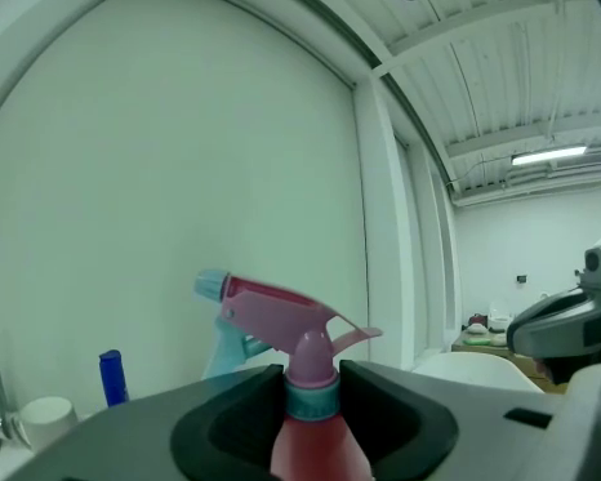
### Is the distance from the camera to pixel [361, 108] greater than the distance to pixel [476, 223]? Reply YES or NO.
NO.

### Given 0.2 m, is pixel [163, 259] nearer the camera than that? Reply YES or NO.
NO.

### What's the z-distance of pixel [439, 159] from the camera (meters)?
2.387 m.

### What's farther from the viewpoint: pixel [154, 240] or pixel [369, 157]?
Pixel [369, 157].

### What's the spatial distance between pixel [154, 240] and pixel [163, 259] (meters)?
0.050 m.

### Pixel [368, 277] — depth (meters)?
1.019 m.

